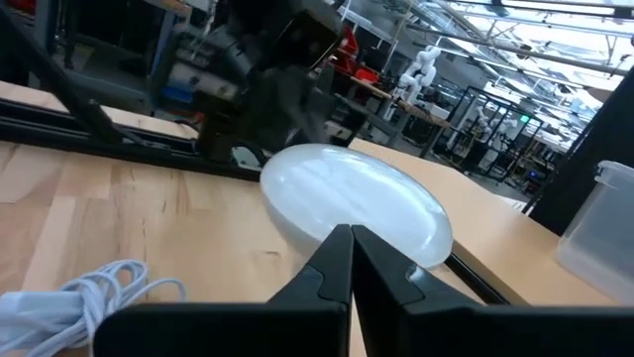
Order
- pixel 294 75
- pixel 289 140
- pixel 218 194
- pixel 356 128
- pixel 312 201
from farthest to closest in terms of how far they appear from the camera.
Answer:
pixel 218 194
pixel 356 128
pixel 294 75
pixel 289 140
pixel 312 201

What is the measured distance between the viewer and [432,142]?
347.2 centimetres

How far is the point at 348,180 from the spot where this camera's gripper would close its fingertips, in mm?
70

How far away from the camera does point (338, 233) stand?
0.315ft

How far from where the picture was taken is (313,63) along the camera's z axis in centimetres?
28.0

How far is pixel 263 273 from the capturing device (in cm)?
33.0

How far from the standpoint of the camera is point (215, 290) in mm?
285

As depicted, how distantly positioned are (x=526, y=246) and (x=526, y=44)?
5.401 metres

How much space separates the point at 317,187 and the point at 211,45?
133 millimetres

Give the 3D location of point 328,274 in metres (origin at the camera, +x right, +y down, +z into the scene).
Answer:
(0.002, 0.020, 0.069)

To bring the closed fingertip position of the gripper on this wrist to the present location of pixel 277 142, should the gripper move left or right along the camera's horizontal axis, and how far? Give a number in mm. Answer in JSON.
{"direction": "left", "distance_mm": 41}

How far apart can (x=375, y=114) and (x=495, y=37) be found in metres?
2.921

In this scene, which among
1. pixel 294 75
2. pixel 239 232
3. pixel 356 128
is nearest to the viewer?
pixel 294 75

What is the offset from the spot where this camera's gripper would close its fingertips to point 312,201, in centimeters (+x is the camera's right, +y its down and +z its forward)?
(-1.4, -0.8, 4.6)

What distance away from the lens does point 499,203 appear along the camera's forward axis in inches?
45.71

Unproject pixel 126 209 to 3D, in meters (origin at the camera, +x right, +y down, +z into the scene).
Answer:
(-0.200, 0.032, 0.328)

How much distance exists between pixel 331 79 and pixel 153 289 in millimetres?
3547

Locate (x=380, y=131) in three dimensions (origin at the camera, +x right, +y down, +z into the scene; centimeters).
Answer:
(68.7, -53.9, 364.3)

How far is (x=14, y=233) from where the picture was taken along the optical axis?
25.1 centimetres

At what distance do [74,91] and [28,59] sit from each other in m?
0.045

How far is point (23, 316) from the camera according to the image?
0.170m

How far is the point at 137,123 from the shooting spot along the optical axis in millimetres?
506

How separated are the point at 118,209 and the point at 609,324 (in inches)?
14.71

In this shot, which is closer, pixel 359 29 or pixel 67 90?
pixel 67 90

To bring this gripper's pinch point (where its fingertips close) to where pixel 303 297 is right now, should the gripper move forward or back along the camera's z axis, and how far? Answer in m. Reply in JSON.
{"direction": "back", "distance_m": 0.050}

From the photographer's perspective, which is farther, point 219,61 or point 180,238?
point 180,238

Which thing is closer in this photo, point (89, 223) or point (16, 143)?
point (89, 223)
